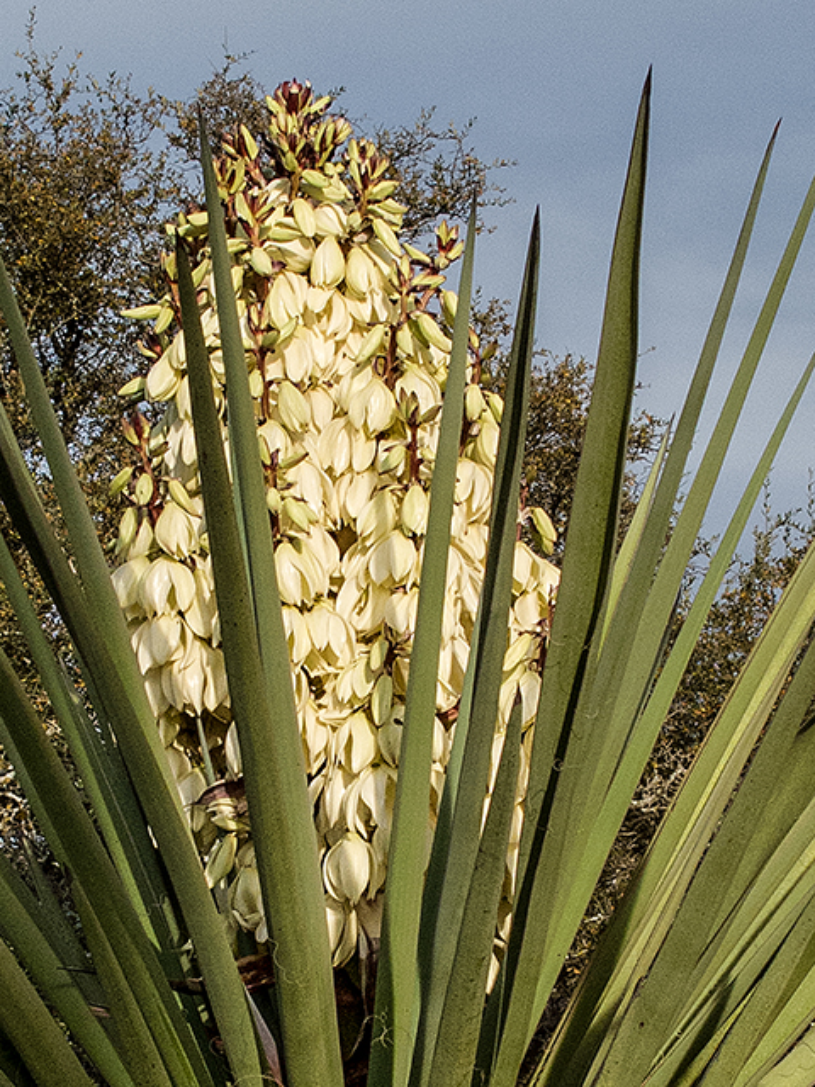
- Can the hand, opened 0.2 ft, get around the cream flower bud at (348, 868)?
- Yes
